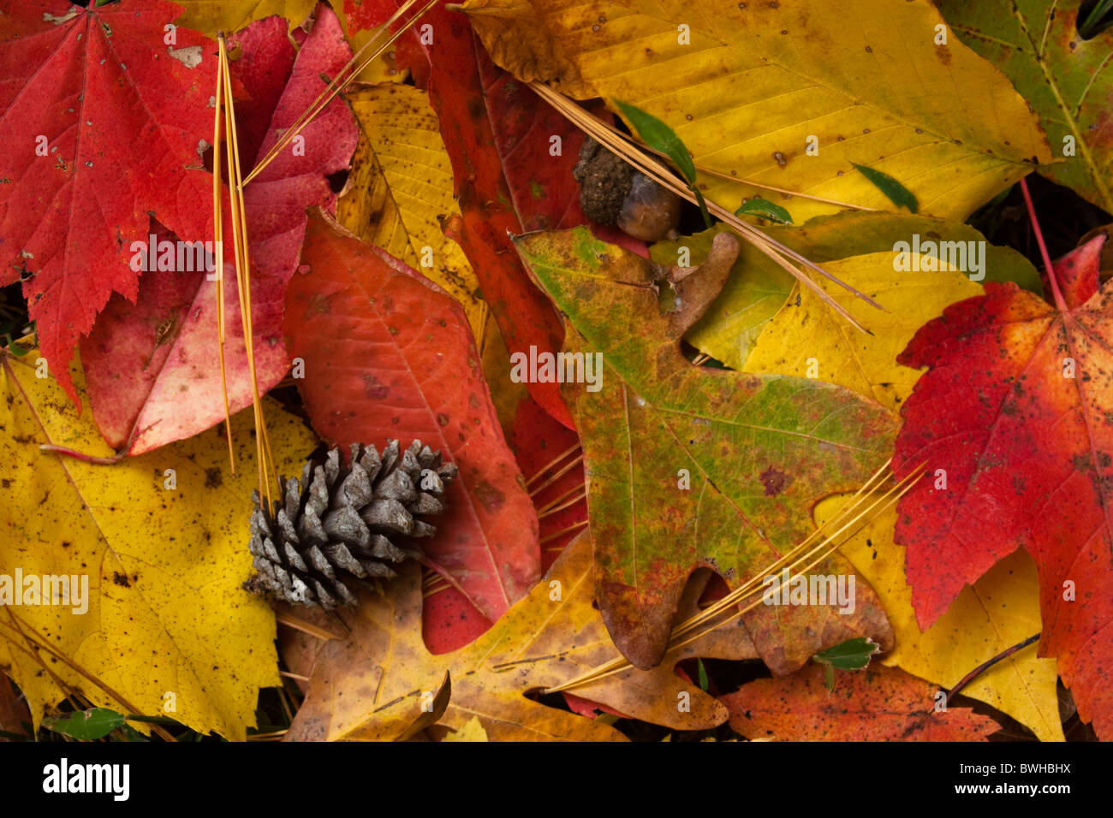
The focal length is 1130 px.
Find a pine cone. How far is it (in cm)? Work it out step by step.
Location: (345, 523)
Edge pixels: (245, 585), (449, 463)
Apparent span = sqrt((449 - 245)^2 + (585 - 463)^2) = 238 px
Real span ≈ 4.8 cm
Distance = focal length * real span / apparent span = 1130 * 4.8 / 238 = 22.8 cm
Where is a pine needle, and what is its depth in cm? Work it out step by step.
Location: (244, 276)
Edge pixels: (221, 36), (267, 506)
Apparent span = sqrt((267 - 221)^2 + (506 - 36)^2) = 472 px
Real span ≈ 9.8 cm
Distance = focal length * real span / apparent span = 1130 * 9.8 / 472 = 23.5 cm
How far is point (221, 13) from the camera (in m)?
0.240
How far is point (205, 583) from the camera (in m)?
0.237
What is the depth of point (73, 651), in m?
0.233
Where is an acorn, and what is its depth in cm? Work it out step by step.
Location: (624, 196)
Edge pixels: (578, 162), (678, 235)
Apparent span = sqrt((678 - 578)^2 + (235 - 162)^2) = 124 px
Real span ≈ 2.6 cm
Distance = focal length * real span / apparent span = 1130 * 2.6 / 124 = 23.7 cm
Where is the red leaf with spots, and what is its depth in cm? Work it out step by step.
Location: (178, 303)
Edge pixels: (132, 453), (335, 15)
Apparent span = sqrt((335 - 132)^2 + (453 - 15)^2) = 483 px
Real span ≈ 10.1 cm
Distance = focal length * real span / apparent span = 1130 * 10.1 / 483 = 23.6 cm
